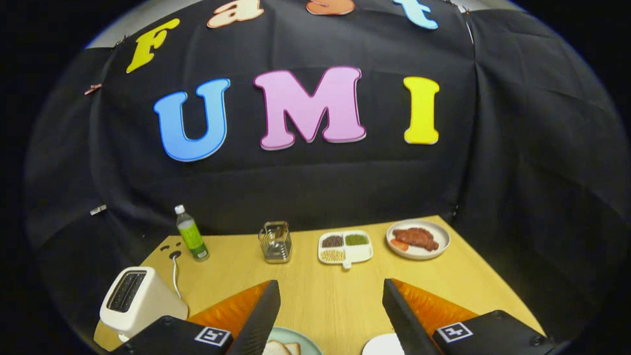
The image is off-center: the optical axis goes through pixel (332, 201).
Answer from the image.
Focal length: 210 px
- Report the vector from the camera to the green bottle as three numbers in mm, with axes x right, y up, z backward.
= (-443, -120, -555)
